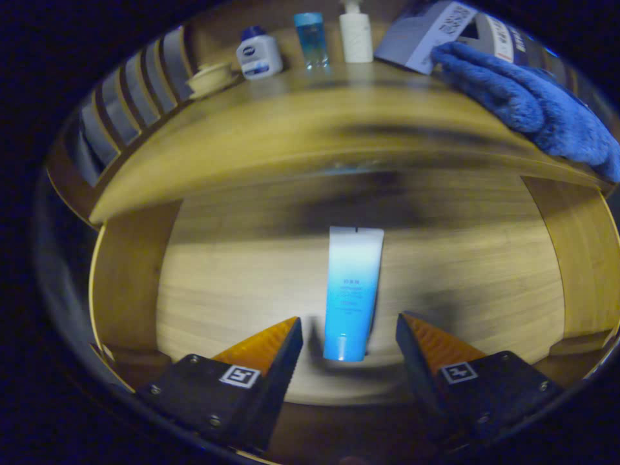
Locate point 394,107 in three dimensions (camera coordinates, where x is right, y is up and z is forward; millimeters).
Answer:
(46, 89, 100)

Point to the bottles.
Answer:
(310,40)

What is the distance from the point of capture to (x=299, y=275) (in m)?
0.18

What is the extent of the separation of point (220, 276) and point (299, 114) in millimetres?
176

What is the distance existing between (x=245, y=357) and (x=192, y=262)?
16.4 cm

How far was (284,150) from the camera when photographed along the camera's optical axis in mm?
92

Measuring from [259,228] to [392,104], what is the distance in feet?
0.56

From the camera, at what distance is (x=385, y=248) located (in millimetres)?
171

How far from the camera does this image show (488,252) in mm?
140

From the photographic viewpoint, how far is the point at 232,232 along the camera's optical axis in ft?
0.72

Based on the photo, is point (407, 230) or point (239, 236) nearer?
point (407, 230)

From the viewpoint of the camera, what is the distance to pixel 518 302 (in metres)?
0.11

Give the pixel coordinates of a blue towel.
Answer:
(533, 103)

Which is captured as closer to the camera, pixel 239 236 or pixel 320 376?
pixel 320 376

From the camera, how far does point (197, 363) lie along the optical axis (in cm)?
7.1

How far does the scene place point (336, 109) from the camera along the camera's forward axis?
0.353ft

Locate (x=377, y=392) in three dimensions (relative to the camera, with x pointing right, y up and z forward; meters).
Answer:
(0.044, -0.145, 0.113)

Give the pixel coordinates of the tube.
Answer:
(352,290)

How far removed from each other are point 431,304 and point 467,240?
7.7 cm

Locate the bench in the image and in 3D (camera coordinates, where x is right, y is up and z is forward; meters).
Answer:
[294,129], at (-0.011, 0.063, 0.102)

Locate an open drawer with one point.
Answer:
[126,284]

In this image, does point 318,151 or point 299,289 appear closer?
point 318,151
